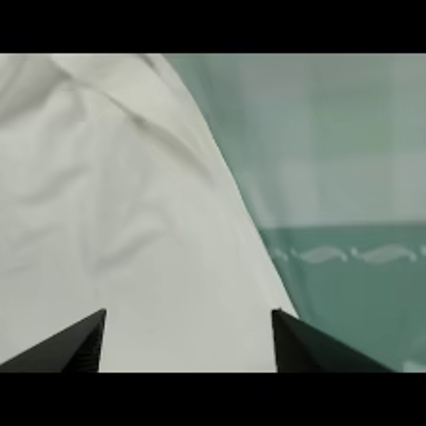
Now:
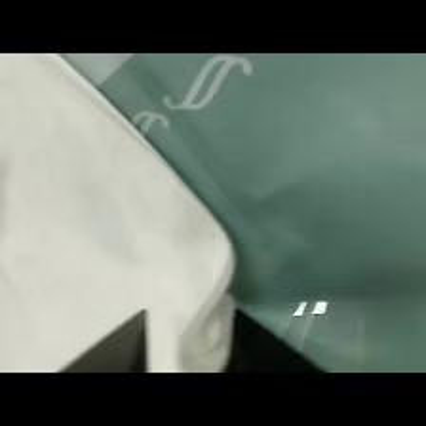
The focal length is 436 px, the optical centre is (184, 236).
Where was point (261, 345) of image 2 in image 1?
on the gripper
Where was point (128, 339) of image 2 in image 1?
on the gripper
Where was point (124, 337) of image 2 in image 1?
on the gripper
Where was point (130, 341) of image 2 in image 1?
on the gripper
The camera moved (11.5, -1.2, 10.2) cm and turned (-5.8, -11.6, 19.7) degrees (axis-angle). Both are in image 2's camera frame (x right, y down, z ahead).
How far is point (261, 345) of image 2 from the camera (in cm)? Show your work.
Same point in image 1: it moves with the camera, so can't triangulate
Estimated depth ≈ 15.3 cm
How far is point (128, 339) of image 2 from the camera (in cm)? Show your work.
Same point in image 1: it moves with the camera, so can't triangulate
Estimated depth ≈ 15.8 cm
